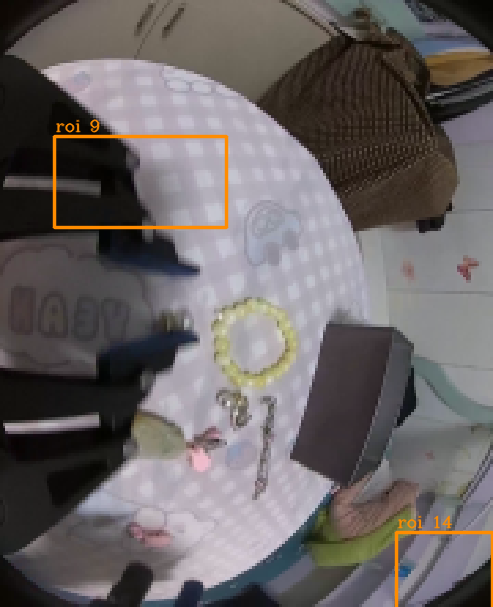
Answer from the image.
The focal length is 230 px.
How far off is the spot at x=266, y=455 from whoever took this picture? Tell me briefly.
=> The camera is 17.0 cm from the spot at x=266, y=455.
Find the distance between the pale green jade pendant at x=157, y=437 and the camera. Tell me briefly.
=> About 10.8 cm from the camera.
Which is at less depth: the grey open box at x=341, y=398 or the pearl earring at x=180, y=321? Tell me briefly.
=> The pearl earring is the nearer one.
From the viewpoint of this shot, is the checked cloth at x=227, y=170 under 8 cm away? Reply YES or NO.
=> NO.
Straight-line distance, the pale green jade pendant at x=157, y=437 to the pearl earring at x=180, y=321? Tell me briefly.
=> I get 6.9 cm.
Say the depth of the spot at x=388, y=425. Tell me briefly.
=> I'd say 19.9 cm.
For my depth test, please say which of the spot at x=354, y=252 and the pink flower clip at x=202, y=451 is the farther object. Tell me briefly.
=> The spot at x=354, y=252 is further.
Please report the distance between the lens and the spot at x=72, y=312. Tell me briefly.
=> The camera is 9.0 cm from the spot at x=72, y=312.
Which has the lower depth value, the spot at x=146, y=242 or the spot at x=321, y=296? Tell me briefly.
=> That would be the spot at x=146, y=242.
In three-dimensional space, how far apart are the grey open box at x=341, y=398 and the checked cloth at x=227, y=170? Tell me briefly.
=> Just about 19.8 cm.
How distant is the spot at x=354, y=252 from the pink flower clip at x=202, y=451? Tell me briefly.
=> roughly 24.8 cm
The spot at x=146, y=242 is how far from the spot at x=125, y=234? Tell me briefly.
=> Somewhere around 1.0 cm.
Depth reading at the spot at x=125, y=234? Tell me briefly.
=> It's about 7.2 cm away.
